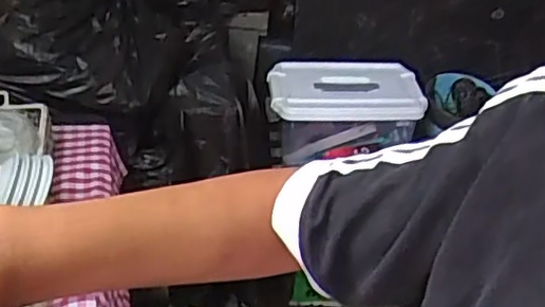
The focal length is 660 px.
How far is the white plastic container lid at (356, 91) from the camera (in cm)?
167.2
